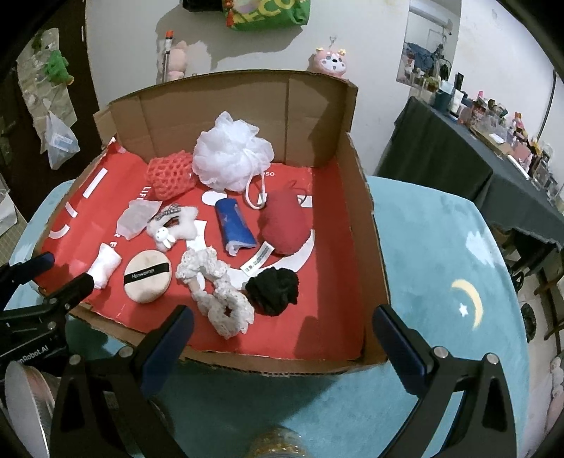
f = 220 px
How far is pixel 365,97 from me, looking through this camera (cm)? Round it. Maybe 82 cm.
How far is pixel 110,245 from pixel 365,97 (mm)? 1126 mm
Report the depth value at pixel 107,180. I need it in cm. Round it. About 24 cm from the camera.
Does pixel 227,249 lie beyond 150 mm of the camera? Yes
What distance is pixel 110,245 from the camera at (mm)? Pixel 110,245 sits about 205 mm away.
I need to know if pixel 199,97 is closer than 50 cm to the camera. Yes
